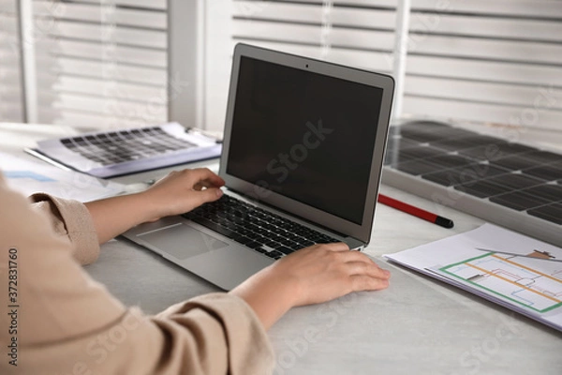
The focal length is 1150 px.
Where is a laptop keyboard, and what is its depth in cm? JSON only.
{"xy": [256, 228], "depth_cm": 163.0}
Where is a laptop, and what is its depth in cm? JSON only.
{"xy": [285, 168], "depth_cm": 168.4}
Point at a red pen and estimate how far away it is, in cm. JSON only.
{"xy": [416, 211], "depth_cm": 175.3}
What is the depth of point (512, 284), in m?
1.50
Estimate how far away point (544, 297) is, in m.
1.47
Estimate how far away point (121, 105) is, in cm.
249.2
